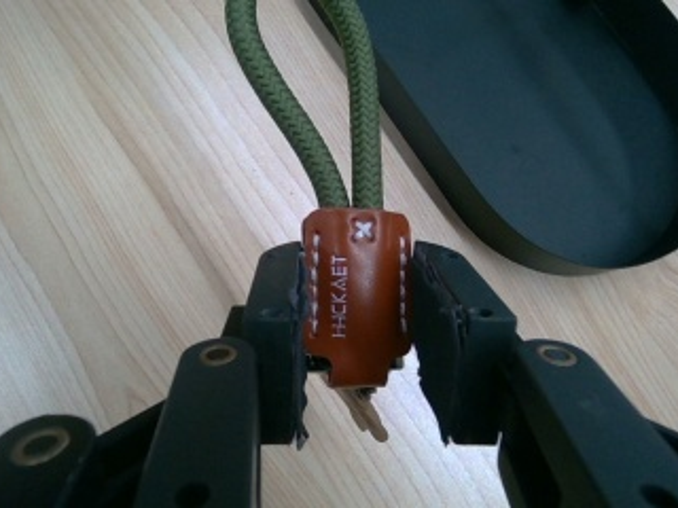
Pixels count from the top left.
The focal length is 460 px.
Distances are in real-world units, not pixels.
The straight-line distance between pixel 564,354 and pixel 509,390 is 1 cm.
From the camera's viewpoint, the closer of pixel 613,43 and pixel 289,420 is pixel 289,420.
Comparing pixel 562,111 and pixel 509,390, the smaller distance from the camera belongs to pixel 509,390.
Behind pixel 564,354, at a greater camera distance, sits pixel 513,83, by 19 cm.
The estimated depth of pixel 56,388 from the camera is 20 cm.
Going straight from pixel 562,111 to pixel 513,83 covers 3 cm.
